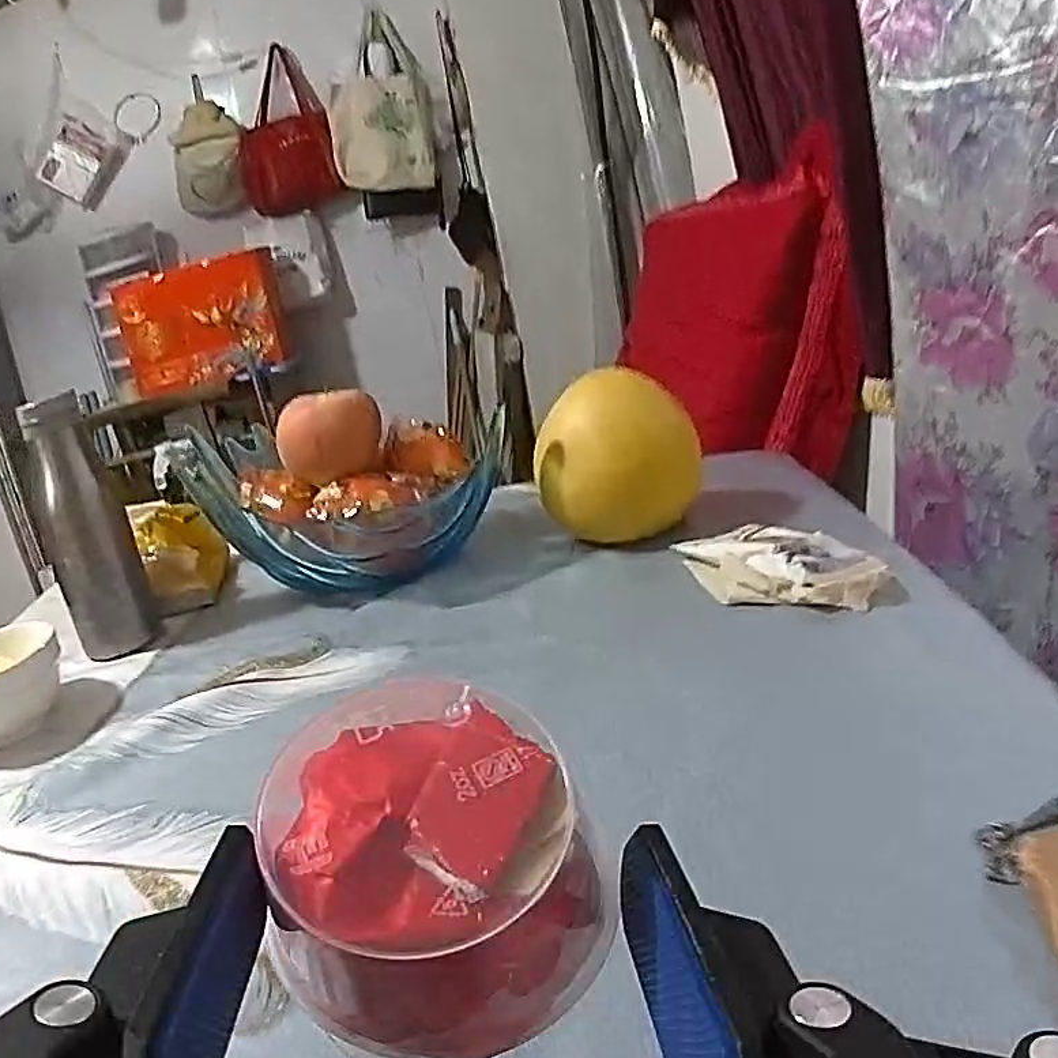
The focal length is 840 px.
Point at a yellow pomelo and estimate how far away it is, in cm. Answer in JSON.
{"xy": [617, 458], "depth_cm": 58.1}
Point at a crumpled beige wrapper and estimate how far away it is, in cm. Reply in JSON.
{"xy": [784, 569], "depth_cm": 49.2}
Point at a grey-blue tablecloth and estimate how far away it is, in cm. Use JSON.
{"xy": [716, 744], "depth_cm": 38.5}
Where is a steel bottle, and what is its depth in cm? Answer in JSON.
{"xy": [83, 539], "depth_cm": 59.9}
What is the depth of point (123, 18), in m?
1.952
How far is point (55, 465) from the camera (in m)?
0.579
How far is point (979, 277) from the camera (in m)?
0.490
